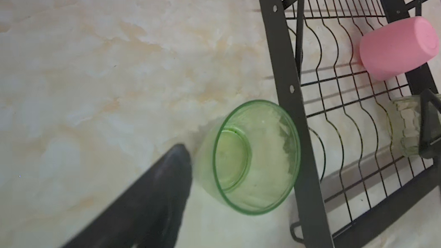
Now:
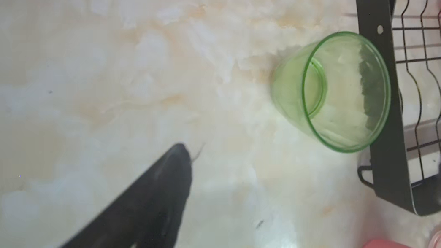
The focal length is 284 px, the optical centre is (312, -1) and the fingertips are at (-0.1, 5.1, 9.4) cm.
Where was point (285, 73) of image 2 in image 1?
[205, 150]
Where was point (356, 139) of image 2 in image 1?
[275, 200]
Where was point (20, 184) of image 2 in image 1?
out of view
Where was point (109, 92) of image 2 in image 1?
[10, 211]
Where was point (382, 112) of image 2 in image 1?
[294, 168]
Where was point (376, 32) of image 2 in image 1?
[289, 91]
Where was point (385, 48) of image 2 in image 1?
[295, 106]
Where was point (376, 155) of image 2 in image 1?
[301, 210]
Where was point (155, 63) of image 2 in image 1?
[65, 169]
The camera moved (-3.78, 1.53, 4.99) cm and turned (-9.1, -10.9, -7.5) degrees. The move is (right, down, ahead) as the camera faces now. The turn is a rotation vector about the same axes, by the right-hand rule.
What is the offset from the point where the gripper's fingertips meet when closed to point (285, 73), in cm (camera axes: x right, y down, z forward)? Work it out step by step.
Match in image 1: (205, 150)
Lens distortion: small
With the camera's turn undone = (205, 150) rotated by (9.1, 10.9, 7.5) degrees = (254, 80)
Parallax in x = 254 - 285 = -31 px
Pixels from centre = 254 - 312 = -58 px
Depth = (focal length · move right - pixels from centre · move ahead) / parallax = (284 · (-3.78) - (-58) · 4.99) / (-31) = (-1073.52 - (-289.42)) / (-31) = -784.1 / (-31) = 25.3 cm
Right of the camera ≈ -2.4 cm
Down from the camera ≈ 6.2 cm
Offset = (right, down, depth) - fingertips = (-2.4, 6.2, 25.3) - (-0.1, 5.1, 9.4) = (-2.3, 1.1, 15.9) cm
Between the fingers? no
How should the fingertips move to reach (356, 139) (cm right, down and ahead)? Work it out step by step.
Match in image 1: (275, 200)
Lens distortion: small
With the camera's turn undone = (275, 200) rotated by (9.1, 10.9, 7.5) degrees = (310, 134)
Parallax in x = 310 - 356 = -46 px
Pixels from centre = 310 - 312 = -2 px
Depth = (focal length · move right - pixels from centre · move ahead) / parallax = (284 · (-3.78) - (-2) · 4.99) / (-46) = (-1073.52 - (-9.98)) / (-46) = -1063.54 / (-46) = 23.1 cm
Right of the camera ≈ 3.6 cm
Down from the camera ≈ 10.6 cm
Offset = (right, down, depth) - fingertips = (3.6, 10.6, 23.1) - (-0.1, 5.1, 9.4) = (3.7, 5.5, 13.7) cm
Between the fingers? no
